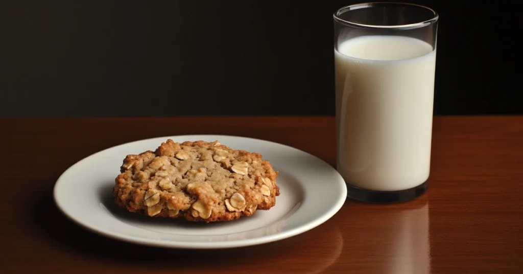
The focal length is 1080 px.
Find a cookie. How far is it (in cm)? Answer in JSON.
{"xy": [196, 183], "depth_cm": 65.7}
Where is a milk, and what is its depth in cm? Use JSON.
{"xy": [384, 111], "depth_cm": 69.0}
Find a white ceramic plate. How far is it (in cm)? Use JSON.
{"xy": [271, 225], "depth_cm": 65.2}
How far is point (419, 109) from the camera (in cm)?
69.6
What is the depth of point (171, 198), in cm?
64.2
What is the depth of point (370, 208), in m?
0.70
